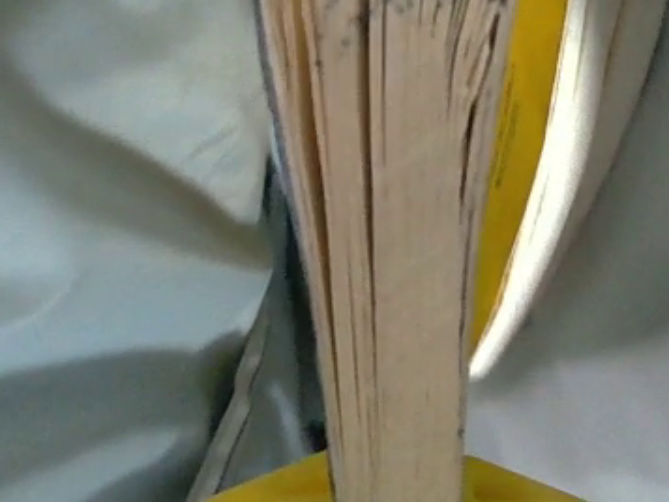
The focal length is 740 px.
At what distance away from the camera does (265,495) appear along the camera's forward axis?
7.9 centimetres

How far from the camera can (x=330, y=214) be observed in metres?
0.054

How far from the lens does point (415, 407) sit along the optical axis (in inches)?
2.23

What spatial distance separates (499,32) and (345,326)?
24 mm

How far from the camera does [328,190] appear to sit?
53 mm

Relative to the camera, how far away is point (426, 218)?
0.176 feet

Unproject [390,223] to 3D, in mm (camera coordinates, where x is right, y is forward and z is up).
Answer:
(4, 54, 2)

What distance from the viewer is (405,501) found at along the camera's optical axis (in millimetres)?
58

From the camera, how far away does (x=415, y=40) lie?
0.165 ft

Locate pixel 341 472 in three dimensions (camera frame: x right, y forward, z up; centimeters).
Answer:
(0.1, 5.8, -1.7)

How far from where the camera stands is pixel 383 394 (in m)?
0.056
